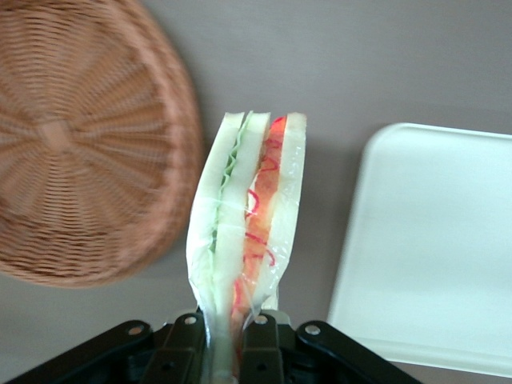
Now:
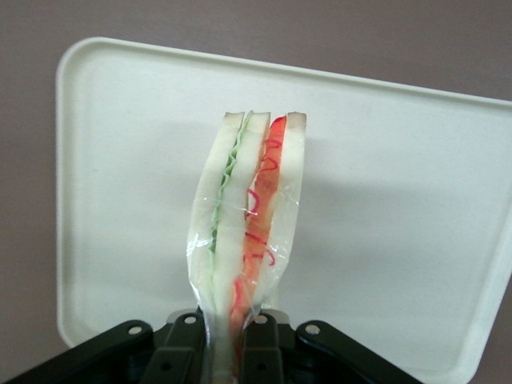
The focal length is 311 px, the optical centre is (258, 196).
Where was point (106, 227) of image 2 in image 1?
[373, 258]
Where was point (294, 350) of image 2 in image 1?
on the gripper
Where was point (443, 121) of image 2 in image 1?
out of view
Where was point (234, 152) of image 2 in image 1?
moved
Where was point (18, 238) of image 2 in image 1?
[302, 266]
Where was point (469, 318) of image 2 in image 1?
out of view
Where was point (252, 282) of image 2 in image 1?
moved
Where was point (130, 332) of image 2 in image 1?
on the gripper
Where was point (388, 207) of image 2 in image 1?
out of view
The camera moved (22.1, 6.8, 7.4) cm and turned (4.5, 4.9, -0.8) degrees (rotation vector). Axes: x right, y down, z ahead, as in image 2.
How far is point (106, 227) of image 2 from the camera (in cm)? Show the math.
Same point in image 1: (373, 258)
Lens distortion: small
Corrected for the turn = (373, 258) rotated by (-4.5, -4.9, 0.8) degrees = (344, 283)
Shift in x = 344 - 106 = 238 px
Pixels from centre = 344 - 258 = 86 px
Depth = (focal length * move right - pixels from centre * move ahead) / shift = (311 * 22.1 - 86 * 7.4) / 238 = (6873.1 - 636.4) / 238 = 6236.7 / 238 = 26.2 cm
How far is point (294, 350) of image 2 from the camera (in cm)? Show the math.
Same point in image 1: it moves with the camera, so can't triangulate
Estimated depth ≈ 10.7 cm
